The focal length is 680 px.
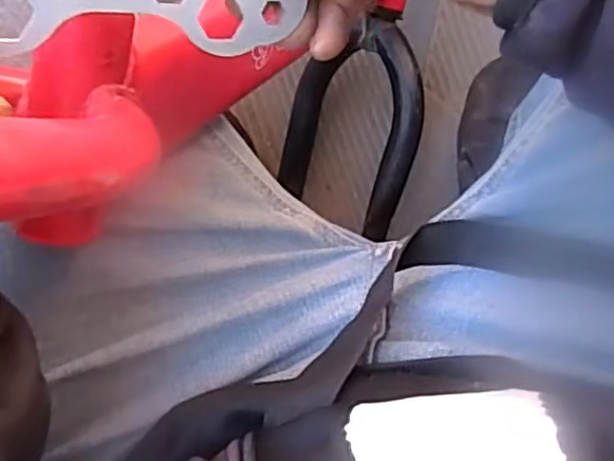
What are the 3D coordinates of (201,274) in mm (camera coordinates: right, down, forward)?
(-47, 19, 324)

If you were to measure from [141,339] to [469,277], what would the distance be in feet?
0.504

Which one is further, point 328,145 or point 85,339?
point 328,145

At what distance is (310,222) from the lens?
0.356 m

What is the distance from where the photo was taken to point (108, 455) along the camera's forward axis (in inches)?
12.88

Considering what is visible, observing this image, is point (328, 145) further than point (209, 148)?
Yes

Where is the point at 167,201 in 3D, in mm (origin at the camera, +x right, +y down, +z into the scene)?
(-62, -14, 315)

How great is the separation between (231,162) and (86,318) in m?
0.097

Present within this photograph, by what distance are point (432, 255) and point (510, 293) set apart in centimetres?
4.1

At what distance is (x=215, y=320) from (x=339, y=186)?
0.305 metres

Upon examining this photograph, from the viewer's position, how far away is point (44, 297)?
297 millimetres

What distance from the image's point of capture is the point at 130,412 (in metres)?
0.324

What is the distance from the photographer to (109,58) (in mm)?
240

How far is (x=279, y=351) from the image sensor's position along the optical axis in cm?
32.4

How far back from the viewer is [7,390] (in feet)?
0.690

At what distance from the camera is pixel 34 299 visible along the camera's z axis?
29.6cm

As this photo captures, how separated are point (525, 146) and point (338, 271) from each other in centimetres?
11.1

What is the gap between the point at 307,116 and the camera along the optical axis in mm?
564

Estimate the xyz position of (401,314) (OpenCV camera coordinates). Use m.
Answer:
(0.046, 0.039, 0.323)

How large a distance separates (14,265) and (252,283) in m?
0.104
